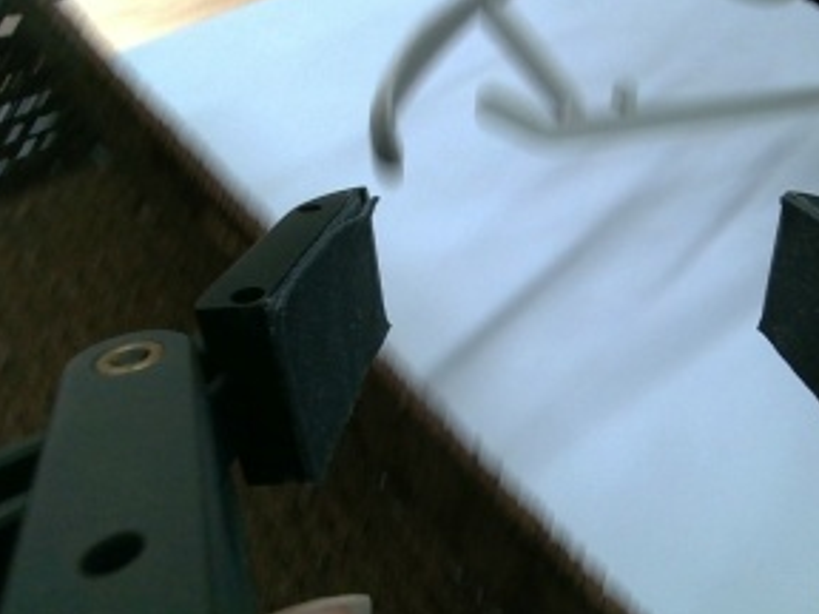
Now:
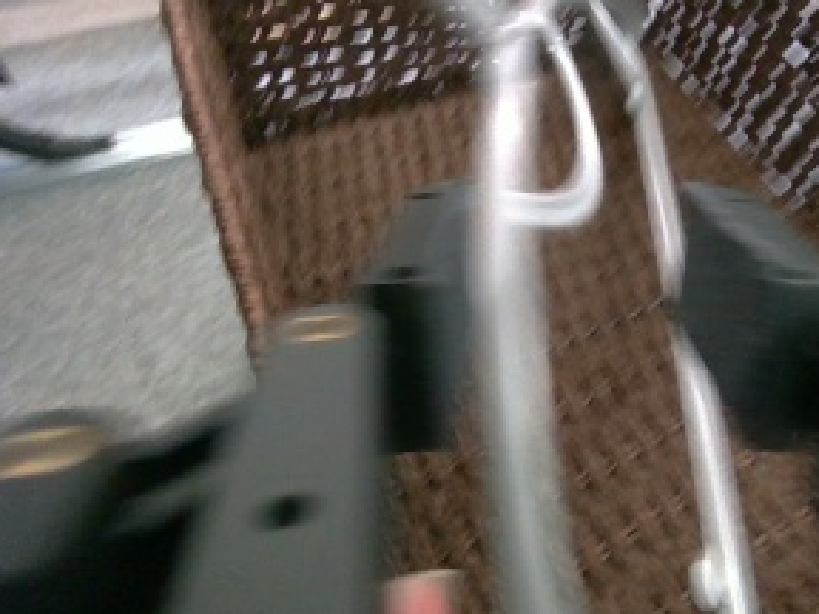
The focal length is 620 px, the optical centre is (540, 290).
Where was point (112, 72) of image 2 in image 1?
out of view
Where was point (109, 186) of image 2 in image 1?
out of view
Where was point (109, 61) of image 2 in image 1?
out of view
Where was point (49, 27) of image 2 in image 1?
out of view
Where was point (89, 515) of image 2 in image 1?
on the gripper
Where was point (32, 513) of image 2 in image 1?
on the gripper
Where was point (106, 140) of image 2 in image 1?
out of view
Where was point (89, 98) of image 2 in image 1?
out of view
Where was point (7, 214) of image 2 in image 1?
out of view
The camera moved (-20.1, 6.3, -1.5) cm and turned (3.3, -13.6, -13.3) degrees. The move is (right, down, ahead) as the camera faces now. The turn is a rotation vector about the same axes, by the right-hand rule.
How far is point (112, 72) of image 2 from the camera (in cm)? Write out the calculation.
Same point in image 1: out of view, so can't triangulate
Depth by eye ~ 125.4 cm
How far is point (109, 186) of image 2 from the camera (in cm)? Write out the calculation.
Same point in image 1: out of view, so can't triangulate
Depth by eye ~ 108.9 cm
